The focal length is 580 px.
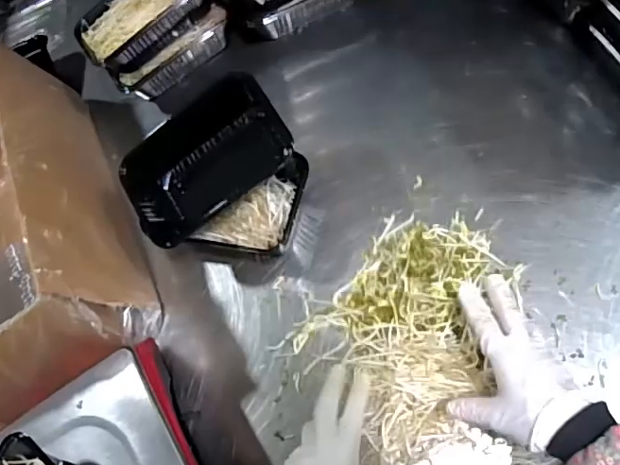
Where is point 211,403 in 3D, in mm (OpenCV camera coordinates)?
(-113, 188, 624)

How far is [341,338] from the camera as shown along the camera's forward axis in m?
0.610

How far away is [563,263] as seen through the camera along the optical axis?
60.3 centimetres

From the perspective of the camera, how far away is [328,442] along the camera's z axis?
1.615 feet

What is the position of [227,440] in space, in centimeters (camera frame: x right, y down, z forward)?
(-9.3, 22.5, 60.4)

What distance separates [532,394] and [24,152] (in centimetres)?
55.1

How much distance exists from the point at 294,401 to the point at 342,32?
0.526 metres

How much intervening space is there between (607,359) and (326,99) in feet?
1.567

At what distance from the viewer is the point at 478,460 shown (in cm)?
53.5

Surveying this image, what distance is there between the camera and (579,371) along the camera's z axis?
0.551 m

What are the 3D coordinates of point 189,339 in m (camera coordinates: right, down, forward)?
(-0.181, 0.157, 0.849)

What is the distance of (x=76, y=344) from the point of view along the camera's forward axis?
54.2 cm

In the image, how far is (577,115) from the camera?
0.671 m

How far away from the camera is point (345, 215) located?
0.670m

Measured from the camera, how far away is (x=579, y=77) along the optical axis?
68.9cm
